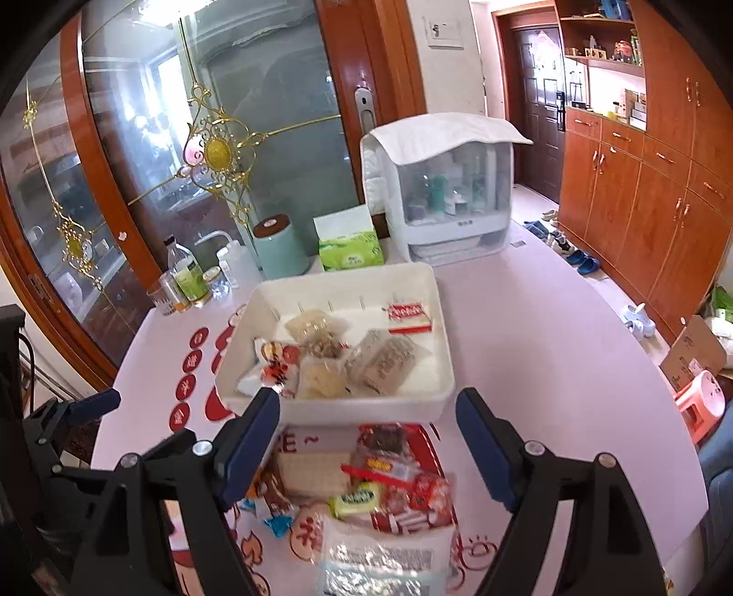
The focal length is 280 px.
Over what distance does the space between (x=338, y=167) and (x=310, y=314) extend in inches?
13.86

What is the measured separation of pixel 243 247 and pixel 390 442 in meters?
0.489

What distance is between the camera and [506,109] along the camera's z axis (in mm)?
2063

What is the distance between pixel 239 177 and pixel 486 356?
2.010 feet

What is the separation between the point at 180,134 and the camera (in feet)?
1.378

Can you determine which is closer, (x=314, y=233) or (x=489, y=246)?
(x=489, y=246)

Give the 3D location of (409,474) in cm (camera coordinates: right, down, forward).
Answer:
(4.6, 17.3, 27.0)

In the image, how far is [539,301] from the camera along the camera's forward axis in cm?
44.0

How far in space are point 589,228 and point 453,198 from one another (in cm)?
173.1

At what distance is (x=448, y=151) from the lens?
40.6 centimetres

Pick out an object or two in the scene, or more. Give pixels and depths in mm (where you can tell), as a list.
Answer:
- green candy [358, 497]: 266 mm
- white tray [439, 330]
- red-and-white packet [408, 316]: 438 mm
- pale wafer pack [311, 472]: 289 mm

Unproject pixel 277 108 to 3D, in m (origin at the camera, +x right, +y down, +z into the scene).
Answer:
(-0.189, -0.436, 0.450)

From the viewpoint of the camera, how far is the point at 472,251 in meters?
0.545

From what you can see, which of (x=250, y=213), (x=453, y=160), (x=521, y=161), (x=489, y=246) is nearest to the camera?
(x=453, y=160)

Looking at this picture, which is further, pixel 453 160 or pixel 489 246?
pixel 489 246

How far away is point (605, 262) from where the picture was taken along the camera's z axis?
4.453 feet

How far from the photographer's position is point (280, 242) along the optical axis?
0.547 metres

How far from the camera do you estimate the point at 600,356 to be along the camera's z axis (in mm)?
332
